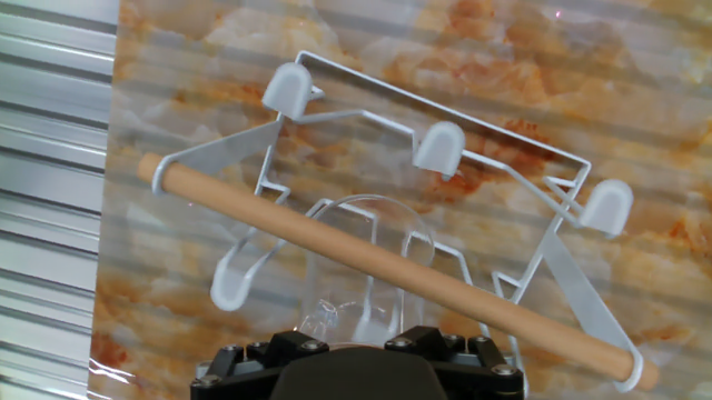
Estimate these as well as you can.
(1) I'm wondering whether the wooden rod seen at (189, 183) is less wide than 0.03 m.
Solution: Yes.
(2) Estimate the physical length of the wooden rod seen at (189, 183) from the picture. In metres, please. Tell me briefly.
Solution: Somewhere around 0.224 m.
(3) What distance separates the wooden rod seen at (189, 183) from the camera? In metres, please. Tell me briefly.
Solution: It's roughly 0.228 m from the lens.
